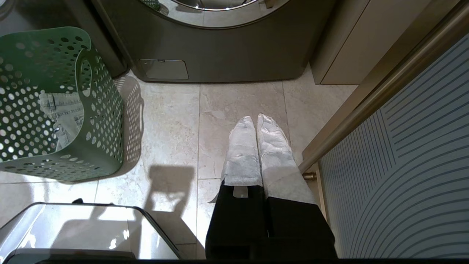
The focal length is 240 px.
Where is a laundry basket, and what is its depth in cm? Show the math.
Pixel: (51, 61)
Edges: (61, 27), (61, 180)
Size in pixels = 180 − 27 = 153 px
Physical size ≈ 44.5 cm
Distance from the camera = focal length × physical size ÷ size in pixels = 240 × 44.5 ÷ 153 = 69.8 cm
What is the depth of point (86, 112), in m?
0.557
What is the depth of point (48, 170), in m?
0.609
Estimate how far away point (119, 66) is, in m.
0.907
